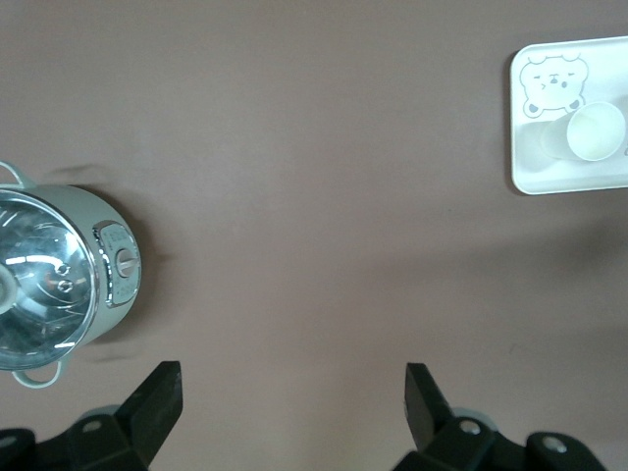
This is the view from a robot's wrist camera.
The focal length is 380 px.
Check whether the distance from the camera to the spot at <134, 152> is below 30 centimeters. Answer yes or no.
no

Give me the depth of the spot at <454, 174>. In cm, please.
approx. 59.4 centimeters

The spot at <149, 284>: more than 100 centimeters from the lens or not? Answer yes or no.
no

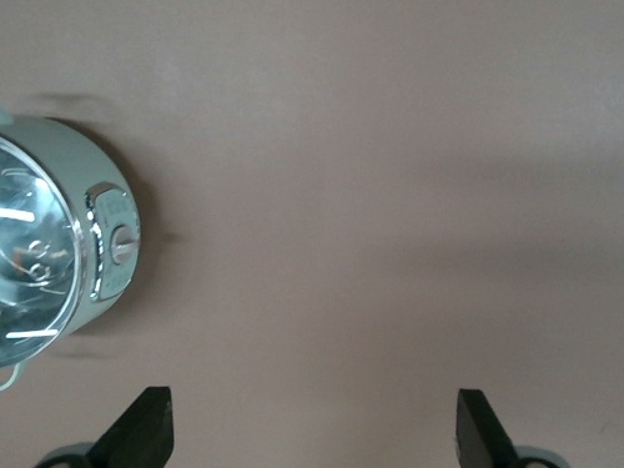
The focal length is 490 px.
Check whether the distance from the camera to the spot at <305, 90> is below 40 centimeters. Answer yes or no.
no

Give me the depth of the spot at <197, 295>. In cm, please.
approx. 60.5 centimeters

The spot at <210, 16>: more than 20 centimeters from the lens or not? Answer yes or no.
yes

